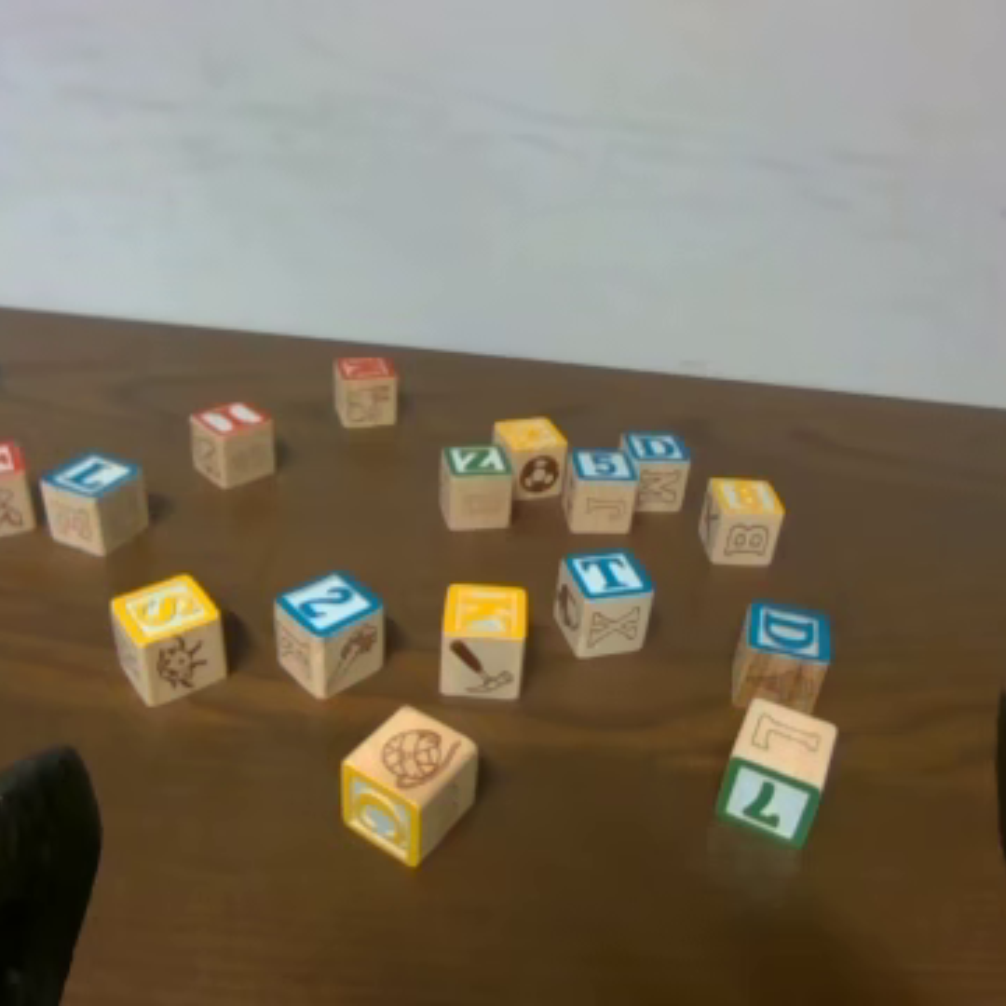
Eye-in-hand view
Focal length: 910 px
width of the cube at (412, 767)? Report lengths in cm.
3.8
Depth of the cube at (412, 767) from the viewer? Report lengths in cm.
27.1
